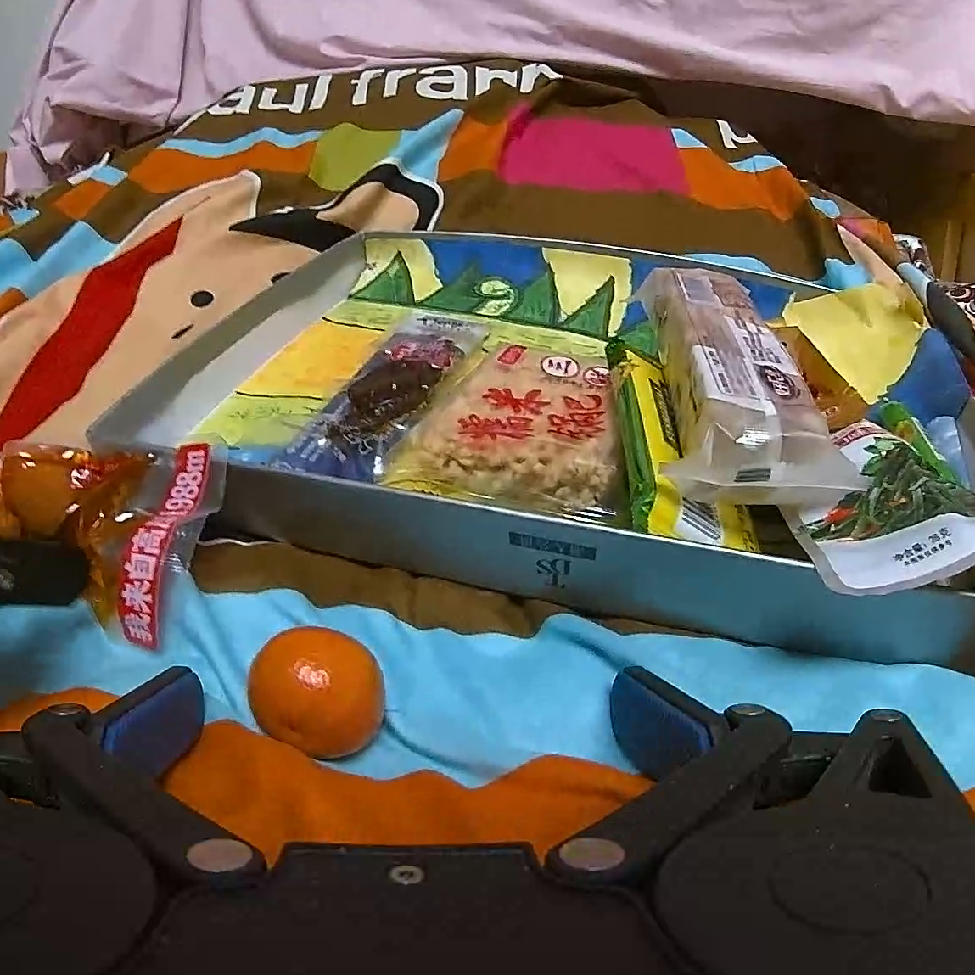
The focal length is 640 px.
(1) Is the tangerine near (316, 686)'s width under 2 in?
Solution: Yes.
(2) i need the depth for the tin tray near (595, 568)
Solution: 6.3 in.
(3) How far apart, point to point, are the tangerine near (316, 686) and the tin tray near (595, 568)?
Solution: 3.0 in.
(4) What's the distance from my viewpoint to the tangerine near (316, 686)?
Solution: 5.5 in.
